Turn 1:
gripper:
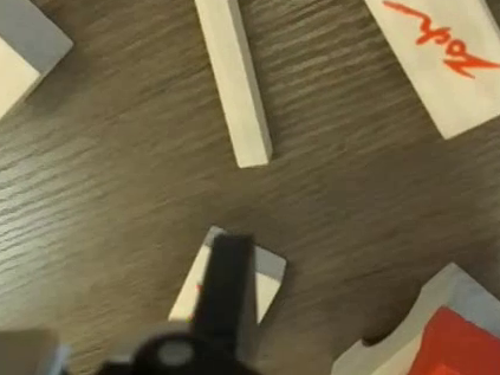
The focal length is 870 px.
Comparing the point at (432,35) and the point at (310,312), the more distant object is the point at (310,312).
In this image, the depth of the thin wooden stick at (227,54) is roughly 0.262 m.
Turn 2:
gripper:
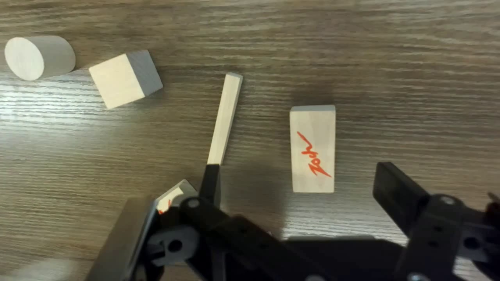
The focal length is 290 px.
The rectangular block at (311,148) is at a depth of 0.185 m.
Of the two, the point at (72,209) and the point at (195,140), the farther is the point at (72,209).
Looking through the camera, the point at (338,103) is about 0.189 m away.
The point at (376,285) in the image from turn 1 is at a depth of 0.296 m.
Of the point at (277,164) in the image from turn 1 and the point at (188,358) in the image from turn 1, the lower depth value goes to the point at (188,358) in the image from turn 1.
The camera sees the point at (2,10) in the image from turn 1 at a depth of 0.266 m.
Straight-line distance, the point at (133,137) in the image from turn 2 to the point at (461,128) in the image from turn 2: 0.230 m.
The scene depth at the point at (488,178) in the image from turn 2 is 0.187 m.
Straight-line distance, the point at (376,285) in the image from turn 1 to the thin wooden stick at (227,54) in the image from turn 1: 0.095 m.
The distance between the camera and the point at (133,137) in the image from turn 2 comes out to 0.226 m.
